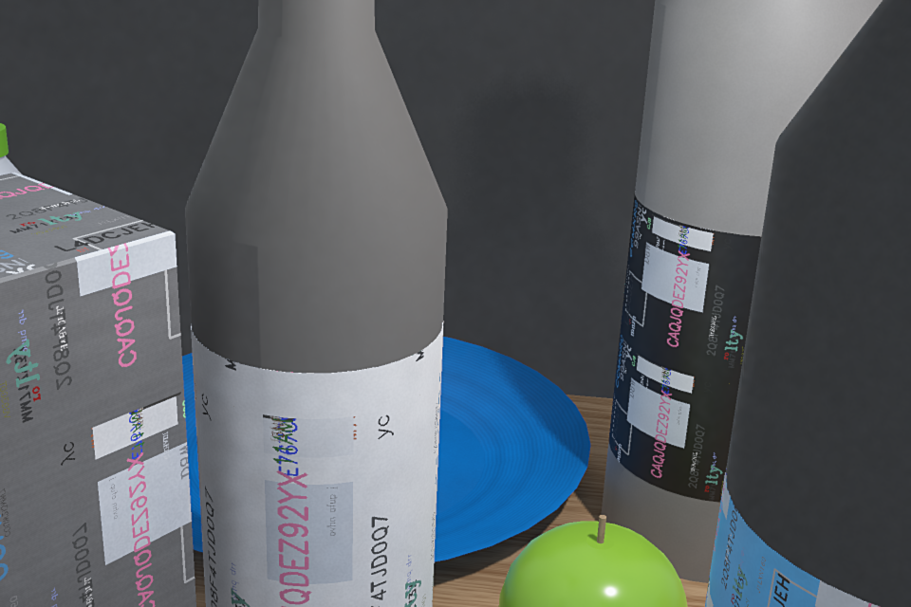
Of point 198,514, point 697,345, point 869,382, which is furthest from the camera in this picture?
point 198,514

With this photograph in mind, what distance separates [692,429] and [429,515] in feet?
0.466

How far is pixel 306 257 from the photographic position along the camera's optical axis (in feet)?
0.982

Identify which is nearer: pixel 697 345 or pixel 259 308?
pixel 259 308

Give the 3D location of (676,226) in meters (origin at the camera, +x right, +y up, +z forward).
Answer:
(0.084, 0.030, 0.434)

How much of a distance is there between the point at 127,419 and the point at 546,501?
9.88 inches

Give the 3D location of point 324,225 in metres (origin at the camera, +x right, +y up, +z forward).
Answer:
(-0.035, 0.021, 0.299)

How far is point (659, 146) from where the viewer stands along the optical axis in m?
0.435

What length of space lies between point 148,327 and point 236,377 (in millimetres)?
39

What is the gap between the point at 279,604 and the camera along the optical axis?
0.343 metres

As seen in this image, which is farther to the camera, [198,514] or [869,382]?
[198,514]

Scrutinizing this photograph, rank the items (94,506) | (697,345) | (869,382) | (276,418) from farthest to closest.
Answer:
(697,345), (276,418), (94,506), (869,382)

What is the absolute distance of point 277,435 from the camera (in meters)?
0.321

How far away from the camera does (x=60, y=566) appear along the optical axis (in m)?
0.285

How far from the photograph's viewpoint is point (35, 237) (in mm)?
275

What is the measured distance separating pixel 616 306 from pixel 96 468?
2.358 ft

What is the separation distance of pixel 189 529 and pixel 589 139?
0.654 meters

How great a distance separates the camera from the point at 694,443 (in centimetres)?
45.8

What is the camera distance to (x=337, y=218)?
11.80 inches

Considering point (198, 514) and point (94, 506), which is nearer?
point (94, 506)

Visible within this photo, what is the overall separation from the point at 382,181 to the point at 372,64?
0.032 meters

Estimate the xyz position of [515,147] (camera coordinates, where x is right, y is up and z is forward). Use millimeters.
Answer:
(49, 127, 924)

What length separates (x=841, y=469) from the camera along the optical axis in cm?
21.6
